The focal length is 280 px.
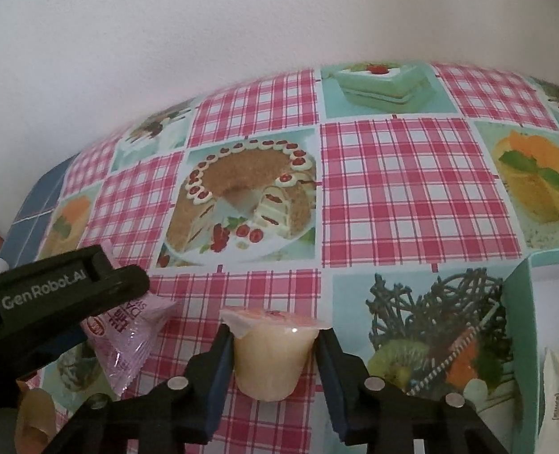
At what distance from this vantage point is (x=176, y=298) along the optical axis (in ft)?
0.515

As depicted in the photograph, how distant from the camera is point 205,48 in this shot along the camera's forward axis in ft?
0.885

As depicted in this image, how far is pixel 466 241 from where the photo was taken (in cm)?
12.5

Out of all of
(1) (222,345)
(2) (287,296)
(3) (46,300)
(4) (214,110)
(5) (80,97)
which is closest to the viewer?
(3) (46,300)

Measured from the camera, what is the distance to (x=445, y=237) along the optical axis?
0.428 ft

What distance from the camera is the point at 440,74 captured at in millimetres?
201

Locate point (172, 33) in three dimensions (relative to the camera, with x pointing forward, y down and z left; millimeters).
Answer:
(253, -237, 124)

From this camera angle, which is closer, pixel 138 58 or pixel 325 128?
pixel 325 128

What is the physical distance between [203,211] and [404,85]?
0.201 m

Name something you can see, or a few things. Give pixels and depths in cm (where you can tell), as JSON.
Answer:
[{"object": "pale jelly cup", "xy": [272, 353], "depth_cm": 9.5}, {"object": "cloth", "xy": [402, 177], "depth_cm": 15.9}, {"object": "teal box", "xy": [536, 346]}]

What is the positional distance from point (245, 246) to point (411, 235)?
0.096 meters

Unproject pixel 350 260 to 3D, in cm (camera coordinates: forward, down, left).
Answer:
(13.9, 1.7, -3.7)

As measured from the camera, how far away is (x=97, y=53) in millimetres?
264

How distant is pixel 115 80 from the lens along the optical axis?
0.990ft

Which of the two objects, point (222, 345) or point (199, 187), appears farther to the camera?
point (199, 187)

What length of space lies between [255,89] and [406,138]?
154 millimetres

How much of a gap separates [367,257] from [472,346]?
0.236ft

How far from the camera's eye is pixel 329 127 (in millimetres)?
199
